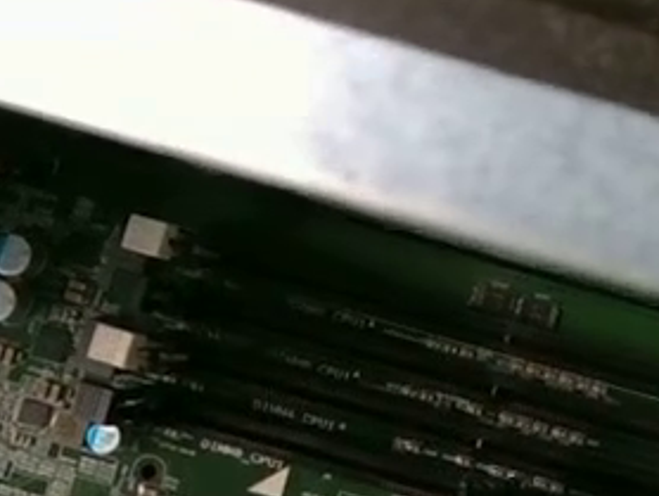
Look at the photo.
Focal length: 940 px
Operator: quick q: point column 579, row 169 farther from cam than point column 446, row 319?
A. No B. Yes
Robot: A. No
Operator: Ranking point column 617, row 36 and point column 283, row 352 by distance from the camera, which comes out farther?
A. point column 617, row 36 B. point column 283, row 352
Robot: B. point column 283, row 352
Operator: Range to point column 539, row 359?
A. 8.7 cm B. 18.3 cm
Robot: B. 18.3 cm
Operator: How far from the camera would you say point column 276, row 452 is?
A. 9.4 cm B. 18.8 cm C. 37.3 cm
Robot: B. 18.8 cm
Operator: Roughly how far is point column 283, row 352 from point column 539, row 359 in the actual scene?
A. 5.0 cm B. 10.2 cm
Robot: A. 5.0 cm
